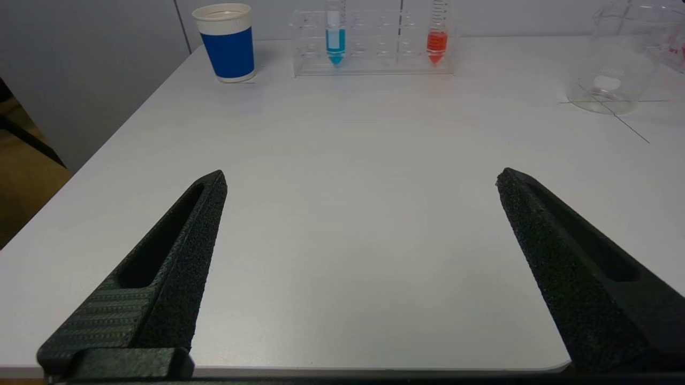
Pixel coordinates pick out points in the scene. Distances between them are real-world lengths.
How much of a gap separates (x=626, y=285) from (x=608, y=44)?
448 mm

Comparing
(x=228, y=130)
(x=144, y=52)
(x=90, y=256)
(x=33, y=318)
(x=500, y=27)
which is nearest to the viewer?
(x=33, y=318)

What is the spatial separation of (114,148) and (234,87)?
18.1 cm

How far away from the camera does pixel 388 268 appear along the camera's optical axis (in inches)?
10.17

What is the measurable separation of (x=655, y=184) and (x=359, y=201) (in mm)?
282

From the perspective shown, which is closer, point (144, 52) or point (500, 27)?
point (500, 27)

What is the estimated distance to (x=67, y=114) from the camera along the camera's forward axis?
828 millimetres

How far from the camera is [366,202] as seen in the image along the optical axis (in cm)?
31.3

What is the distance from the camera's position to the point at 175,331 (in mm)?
79

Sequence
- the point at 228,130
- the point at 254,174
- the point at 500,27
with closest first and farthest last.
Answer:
the point at 254,174, the point at 228,130, the point at 500,27

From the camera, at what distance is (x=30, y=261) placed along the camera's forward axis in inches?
10.90

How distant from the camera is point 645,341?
61 millimetres

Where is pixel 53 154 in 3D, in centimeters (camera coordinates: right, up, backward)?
(-76.5, 9.6, -91.5)

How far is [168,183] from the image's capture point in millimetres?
343

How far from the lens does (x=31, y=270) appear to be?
270 mm

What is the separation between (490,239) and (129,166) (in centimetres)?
36.4

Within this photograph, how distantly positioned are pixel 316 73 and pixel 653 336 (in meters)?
0.517

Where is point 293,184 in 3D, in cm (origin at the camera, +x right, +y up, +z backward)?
(-4.4, 0.6, -33.4)

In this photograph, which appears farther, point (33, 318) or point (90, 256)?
point (90, 256)

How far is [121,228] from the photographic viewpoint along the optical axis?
0.301m

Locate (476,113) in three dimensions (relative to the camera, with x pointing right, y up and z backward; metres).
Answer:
(0.171, 0.096, -0.429)

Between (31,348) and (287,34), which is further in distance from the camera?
(287,34)

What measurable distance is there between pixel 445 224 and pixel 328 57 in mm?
348
